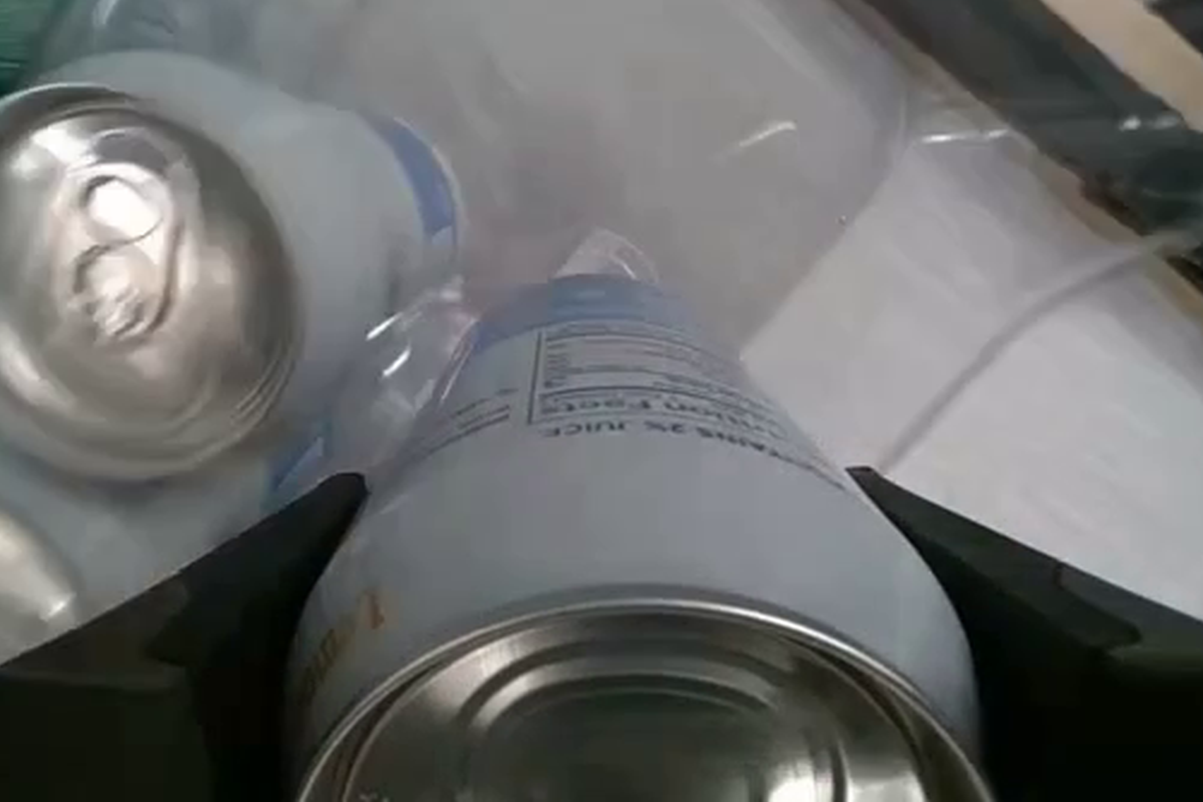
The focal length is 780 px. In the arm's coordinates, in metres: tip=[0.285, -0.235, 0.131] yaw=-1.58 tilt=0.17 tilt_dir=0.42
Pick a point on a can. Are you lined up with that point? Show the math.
Can: pixel (630, 618)
Going straight down, the gripper lands at: (593, 504)
Error right in the image ~ 0.001 m
Error up in the image ~ 0.010 m, ignoring height (the point only appears below the landing spot because of the viewpoint)
Image right, in the arm's axes = (cos(yaw), sin(yaw)) = (cos(-1.58), sin(-1.58)) = (-0.009, -1.000)
Image up, in the arm's axes = (-sin(yaw), cos(yaw)) = (1.000, -0.009)
Move = error right * image right + error up * image up = 0.001 * (-0.009, -1.000) + 0.010 * (1.000, -0.009) = (0.010, -0.001) m
Target = tip + move = (0.285, -0.235) + (0.010, -0.001) = (0.295, -0.236) m
Length of the move = sqrt(0.010**2 + (-0.001)**2) = 0.010 m
Lined up (within 0.02 m)? 0.010 < 0.02, so yes
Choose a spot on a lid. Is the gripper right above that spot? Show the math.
Lid: pixel (102, 272)
Going straight down, the gripper lands at: (593, 504)
Error right in the image ~ -0.077 m
Error up in the image ~ 0.030 m
Image right, in the arm's axes = (cos(yaw), sin(yaw)) = (cos(-1.58), sin(-1.58)) = (-0.009, -1.000)
Image up, in the arm's axes = (-sin(yaw), cos(yaw)) = (1.000, -0.009)
Move = error right * image right + error up * image up = -0.077 * (-0.009, -1.000) + 0.030 * (1.000, -0.009) = (0.031, 0.077) m
Target = tip + move = (0.285, -0.235) + (0.031, 0.077) = (0.316, -0.158) m
Length of the move = sqrt(0.031**2 + 0.077**2) = 0.083 m
Lined up (within 0.02 m)? 0.083 >= 0.02, so no
